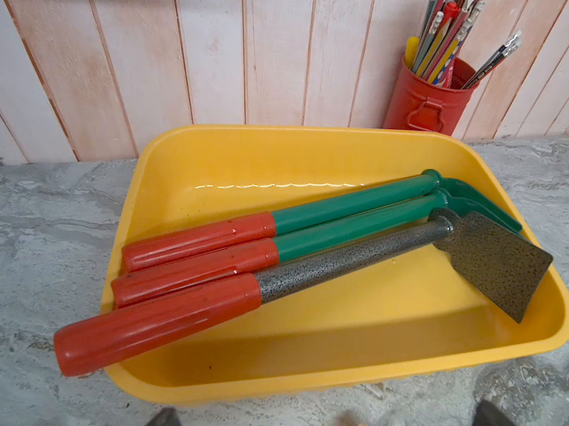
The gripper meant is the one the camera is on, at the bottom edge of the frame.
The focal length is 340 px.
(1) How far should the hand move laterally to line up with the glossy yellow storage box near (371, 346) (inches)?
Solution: right: 1.6 in
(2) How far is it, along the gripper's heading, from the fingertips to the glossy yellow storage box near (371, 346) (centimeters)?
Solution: 15.7 cm
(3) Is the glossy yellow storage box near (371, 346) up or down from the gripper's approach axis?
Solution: down
